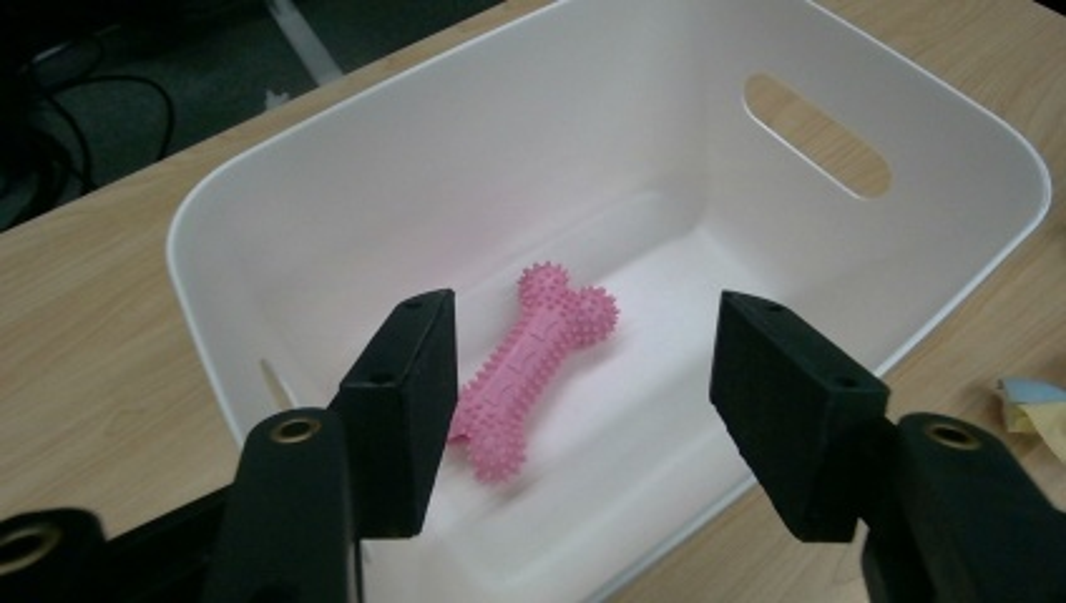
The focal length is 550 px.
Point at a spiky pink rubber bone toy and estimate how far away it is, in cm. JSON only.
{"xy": [534, 368], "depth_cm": 27.2}
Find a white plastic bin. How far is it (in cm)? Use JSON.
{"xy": [956, 162], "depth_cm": 20.3}
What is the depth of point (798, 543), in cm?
26.1
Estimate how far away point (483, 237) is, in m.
0.311
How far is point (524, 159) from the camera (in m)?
0.286
